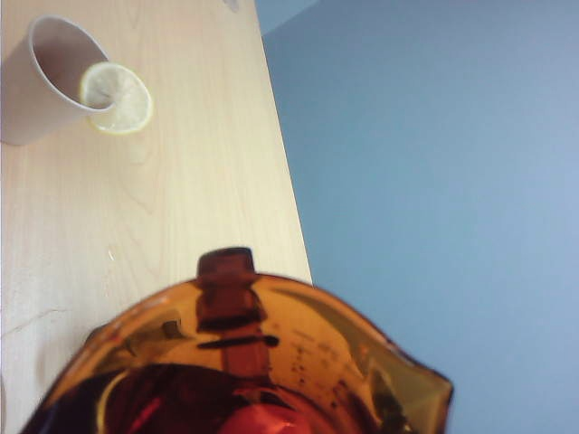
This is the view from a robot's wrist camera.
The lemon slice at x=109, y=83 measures 0.06 metres across.
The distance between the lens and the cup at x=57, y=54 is 0.33 metres.
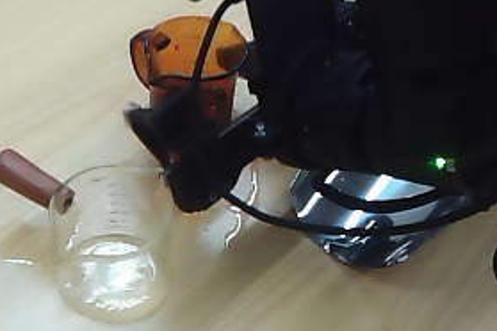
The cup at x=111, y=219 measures 0.06 metres across.
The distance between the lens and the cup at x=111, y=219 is 0.45 metres.
